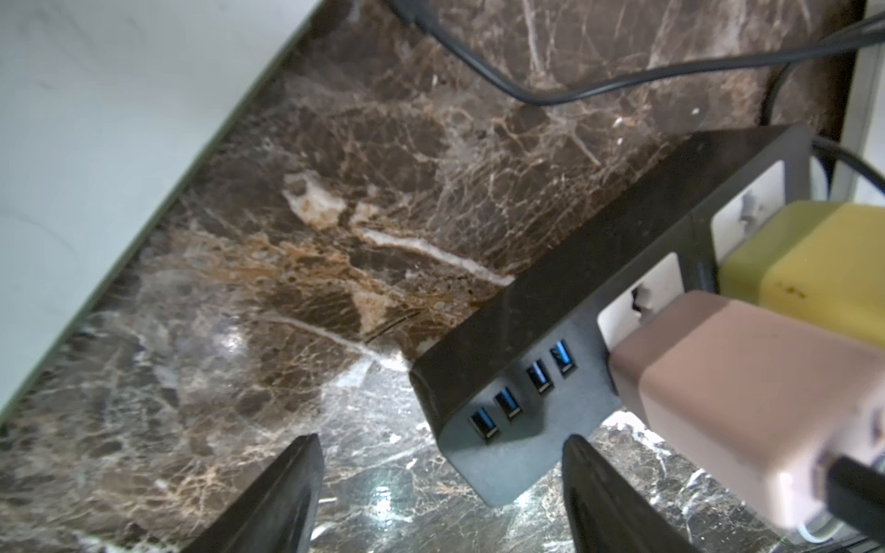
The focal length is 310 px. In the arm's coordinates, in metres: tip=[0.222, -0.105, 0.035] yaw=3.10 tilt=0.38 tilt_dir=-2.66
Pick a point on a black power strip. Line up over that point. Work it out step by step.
Black power strip: at (511, 383)
Going straight down, the gripper lands at: (438, 450)
Error right in the image ≈ 0.021 m
Error up in the image ≈ 0.020 m
Image right, in the arm's axes = (cos(yaw), sin(yaw)) = (cos(3.10), sin(3.10)) = (-0.999, 0.042)
Image up, in the arm's axes = (-sin(yaw), cos(yaw)) = (-0.042, -0.999)
Move = error right * image right + error up * image up = 0.021 * (-0.999, 0.042) + 0.020 * (-0.042, -0.999) = (-0.022, -0.019) m
Target = tip + move = (0.222, -0.105) + (-0.022, -0.019) = (0.200, -0.124) m
Length of the move = sqrt((-0.022)^2 + (-0.019)^2) = 0.029 m
Lined up before the move (within 0.02 m)? 0.029 >= 0.02, so no
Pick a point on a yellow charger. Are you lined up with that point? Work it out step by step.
Yellow charger: at (791, 281)
Going straight down, the gripper lands at: (438, 450)
Error right in the image ≈ 0.099 m
Error up in the image ≈ 0.048 m
Image right, in the arm's axes = (cos(yaw), sin(yaw)) = (cos(3.10), sin(3.10)) = (-0.999, 0.042)
Image up, in the arm's axes = (-sin(yaw), cos(yaw)) = (-0.042, -0.999)
Move = error right * image right + error up * image up = 0.099 * (-0.999, 0.042) + 0.048 * (-0.042, -0.999) = (-0.101, -0.044) m
Target = tip + move = (0.222, -0.105) + (-0.101, -0.044) = (0.121, -0.149) m
Length of the move = sqrt((-0.101)^2 + (-0.044)^2) = 0.110 m
Lined up (within 0.02 m)? 0.110 >= 0.02, so no
